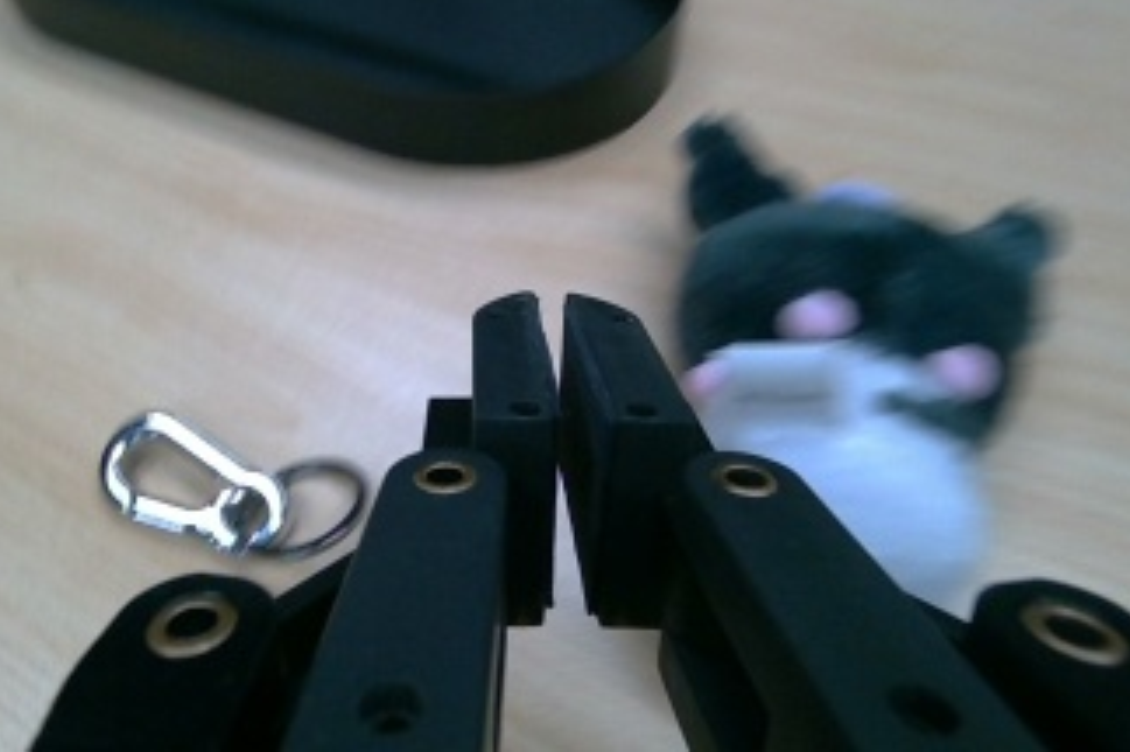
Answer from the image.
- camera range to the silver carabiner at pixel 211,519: 17.0cm
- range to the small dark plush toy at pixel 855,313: 15.3cm
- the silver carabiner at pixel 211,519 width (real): 2.2cm
